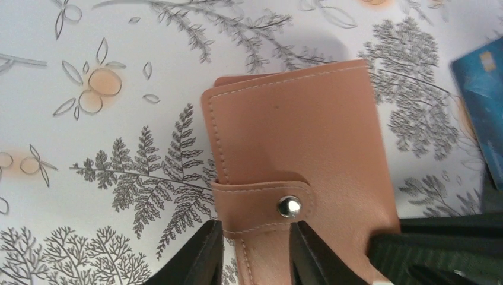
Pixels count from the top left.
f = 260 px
Estimate the blue VIP card's position minus the fingertip point, component-wise along the camera axes x right, y up, z backward, in meters.
Answer: (0.135, 0.079, -0.059)
